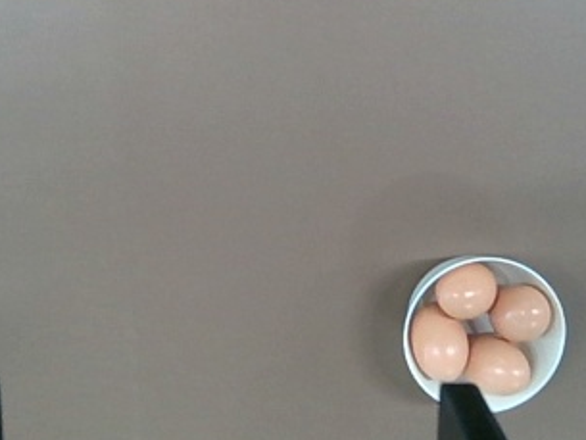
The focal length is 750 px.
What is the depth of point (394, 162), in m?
0.57
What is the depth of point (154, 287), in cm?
57.8
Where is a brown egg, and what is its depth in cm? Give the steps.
Position in the image: (521, 316)
Endpoints: (490, 313), (550, 313)
Size in pixels = 550 - 490 = 60 px
True size ~ 4.2 cm
Distance from the camera = focal length * true size / size in pixels = 750 * 4.2 / 60 = 52.5 cm
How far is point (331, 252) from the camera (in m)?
0.58
